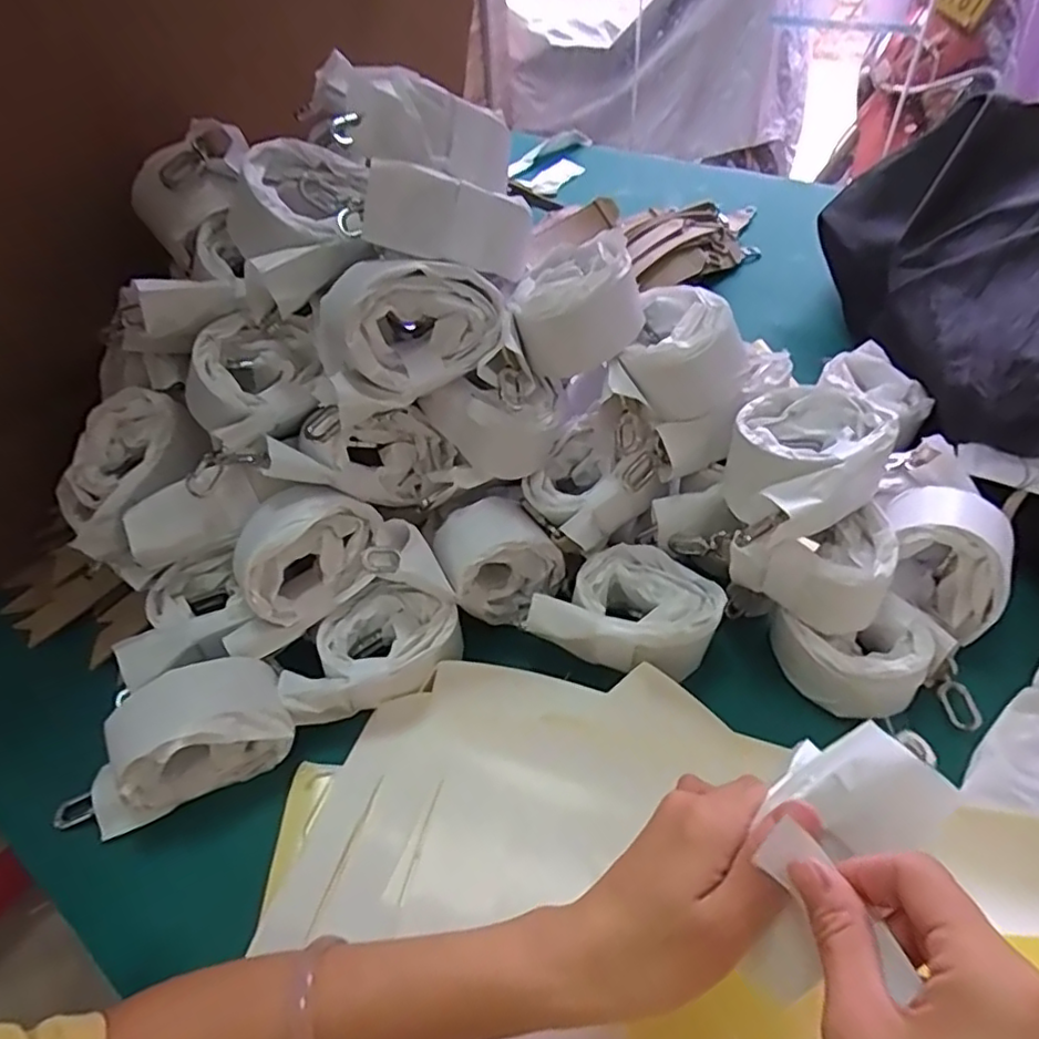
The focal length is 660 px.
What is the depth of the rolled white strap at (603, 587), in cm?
43.2
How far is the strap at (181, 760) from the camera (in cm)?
37.7
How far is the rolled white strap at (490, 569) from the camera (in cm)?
44.3
